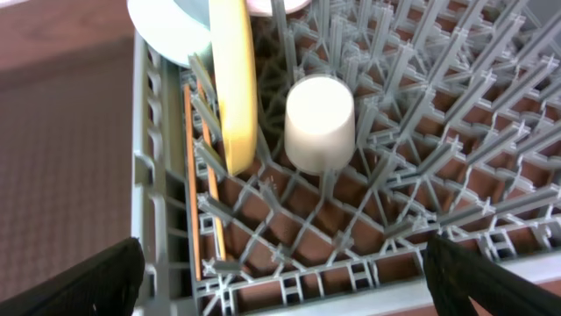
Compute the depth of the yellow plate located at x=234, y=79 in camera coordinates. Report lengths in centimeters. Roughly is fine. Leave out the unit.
18
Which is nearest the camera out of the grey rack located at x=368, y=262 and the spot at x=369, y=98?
grey rack located at x=368, y=262
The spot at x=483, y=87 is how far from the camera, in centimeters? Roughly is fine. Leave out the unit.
27
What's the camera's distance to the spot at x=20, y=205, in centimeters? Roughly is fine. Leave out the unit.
36
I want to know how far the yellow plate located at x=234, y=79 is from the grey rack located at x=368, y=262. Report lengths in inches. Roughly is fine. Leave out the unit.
9
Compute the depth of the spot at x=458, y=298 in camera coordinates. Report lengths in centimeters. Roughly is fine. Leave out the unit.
8
